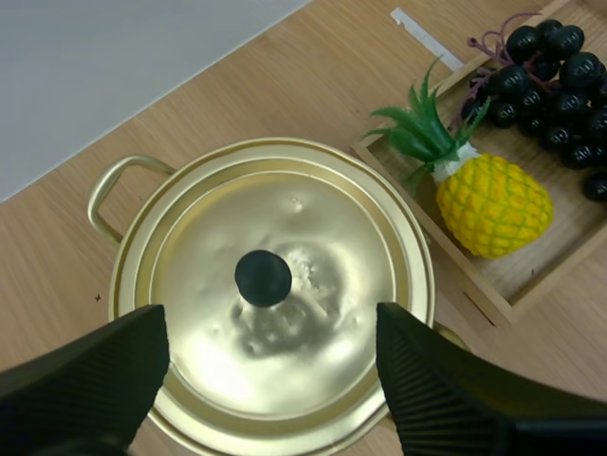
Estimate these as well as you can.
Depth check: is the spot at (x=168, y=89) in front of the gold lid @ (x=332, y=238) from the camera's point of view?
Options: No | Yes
No
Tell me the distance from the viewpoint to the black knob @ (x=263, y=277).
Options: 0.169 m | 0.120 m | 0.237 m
0.169 m
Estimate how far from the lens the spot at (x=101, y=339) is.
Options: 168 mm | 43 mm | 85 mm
85 mm
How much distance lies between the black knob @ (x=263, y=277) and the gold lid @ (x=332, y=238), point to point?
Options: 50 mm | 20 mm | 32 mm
50 mm
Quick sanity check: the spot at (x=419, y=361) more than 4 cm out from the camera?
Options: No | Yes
Yes
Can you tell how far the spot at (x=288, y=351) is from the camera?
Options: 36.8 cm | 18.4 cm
18.4 cm
